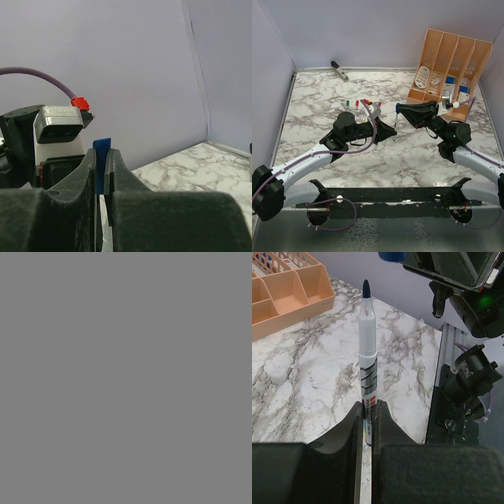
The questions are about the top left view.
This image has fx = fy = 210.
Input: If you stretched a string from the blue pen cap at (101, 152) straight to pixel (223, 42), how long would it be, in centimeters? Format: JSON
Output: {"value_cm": 73.0}
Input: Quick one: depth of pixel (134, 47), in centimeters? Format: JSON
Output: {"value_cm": 74.7}
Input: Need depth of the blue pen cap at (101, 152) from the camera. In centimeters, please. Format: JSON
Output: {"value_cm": 13.3}
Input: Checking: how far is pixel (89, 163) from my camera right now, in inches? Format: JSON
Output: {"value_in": 4.3}
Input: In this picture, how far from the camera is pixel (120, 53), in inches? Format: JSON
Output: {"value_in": 28.9}
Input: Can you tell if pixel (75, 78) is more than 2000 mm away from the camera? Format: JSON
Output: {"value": false}
